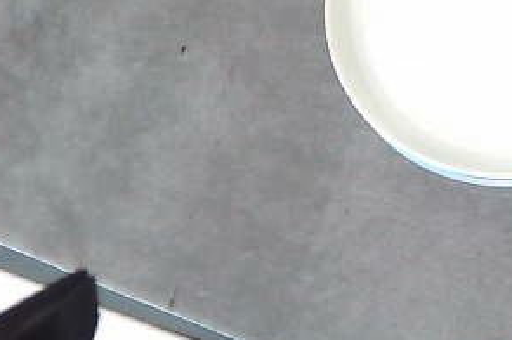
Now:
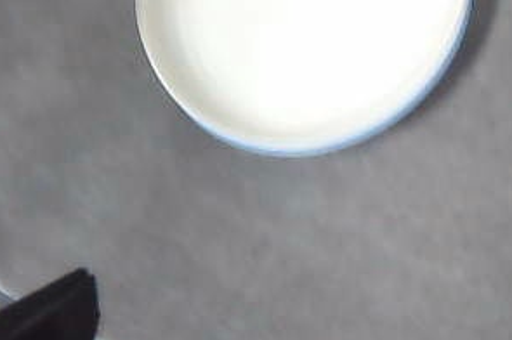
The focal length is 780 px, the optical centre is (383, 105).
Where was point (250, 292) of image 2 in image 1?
[317, 247]
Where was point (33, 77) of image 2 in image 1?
[92, 71]
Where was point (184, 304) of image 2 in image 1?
[254, 267]
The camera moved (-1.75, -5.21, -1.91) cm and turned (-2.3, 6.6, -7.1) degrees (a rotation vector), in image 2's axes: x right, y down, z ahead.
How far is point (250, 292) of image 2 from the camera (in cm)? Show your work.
Match in image 1: (317, 247)
Lens distortion: small
Corrected for the turn = (317, 247) rotated by (2.3, -6.6, 7.1) degrees = (211, 202)
Parallax in y = 202 − 292 = -90 px
Pixels from centre = 202 − 105 = 97 px
Depth = (focal length × move down − pixels from centre × move ahead) ÷ parallax = (780 × (-5.21) − 97 × (-1.91)) ÷ (-90) = (-4063.8 − (-185.27)) ÷ (-90) = -3878.53 ÷ (-90) = 43.1 cm
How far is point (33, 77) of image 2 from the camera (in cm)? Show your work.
Match in image 1: (92, 71)
Lens distortion: small
Corrected for the turn = (92, 71) rotated by (2.3, -6.6, 7.1) degrees = (-8, -6)
Parallax in y = -6 − 77 = -83 px
Pixels from centre = -6 − 105 = -111 px
Depth = (focal length × move down − pixels from centre × move ahead) ÷ parallax = (780 × (-5.21) − (-111) × (-1.91)) ÷ (-83) = (-4063.8 − 212.01) ÷ (-83) = -4275.81 ÷ (-83) = 51.5 cm
